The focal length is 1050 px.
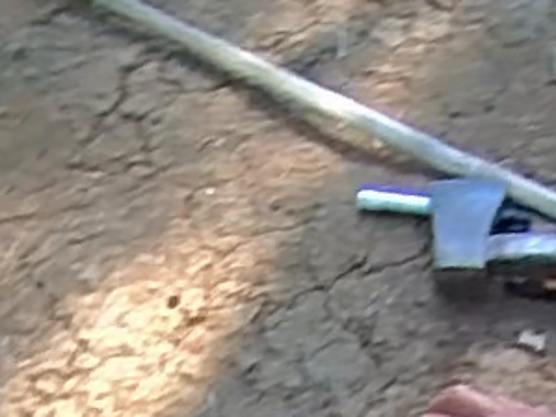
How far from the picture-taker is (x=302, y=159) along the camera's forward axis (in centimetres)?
95.5

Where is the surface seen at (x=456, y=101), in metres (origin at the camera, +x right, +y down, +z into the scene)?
(0.169, -0.101, 0.987)

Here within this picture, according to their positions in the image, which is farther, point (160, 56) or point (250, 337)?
point (160, 56)

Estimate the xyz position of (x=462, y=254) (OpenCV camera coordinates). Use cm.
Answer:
(14.0, 3.5, 79.5)

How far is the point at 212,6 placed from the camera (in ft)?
3.710

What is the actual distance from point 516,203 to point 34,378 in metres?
0.410

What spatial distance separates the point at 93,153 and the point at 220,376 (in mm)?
291

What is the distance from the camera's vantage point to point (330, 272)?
2.805 ft

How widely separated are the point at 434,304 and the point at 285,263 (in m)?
0.129

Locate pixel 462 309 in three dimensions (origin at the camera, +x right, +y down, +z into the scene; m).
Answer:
(0.142, 0.078, 0.810)

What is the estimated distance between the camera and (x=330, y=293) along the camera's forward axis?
2.759ft

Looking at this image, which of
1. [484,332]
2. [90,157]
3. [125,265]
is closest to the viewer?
[484,332]

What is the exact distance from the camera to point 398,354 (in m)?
0.786

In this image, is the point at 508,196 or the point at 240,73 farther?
the point at 240,73

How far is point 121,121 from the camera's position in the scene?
1.010 metres

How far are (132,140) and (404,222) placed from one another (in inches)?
10.99

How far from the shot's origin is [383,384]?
2.524ft

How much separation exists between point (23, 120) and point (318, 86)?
290 mm

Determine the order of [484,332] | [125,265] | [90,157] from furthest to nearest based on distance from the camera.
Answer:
1. [90,157]
2. [125,265]
3. [484,332]

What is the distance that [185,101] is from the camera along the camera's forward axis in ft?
3.371

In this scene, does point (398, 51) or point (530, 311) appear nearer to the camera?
point (530, 311)

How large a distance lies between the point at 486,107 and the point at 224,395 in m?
0.389

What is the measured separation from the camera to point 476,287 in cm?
81.5
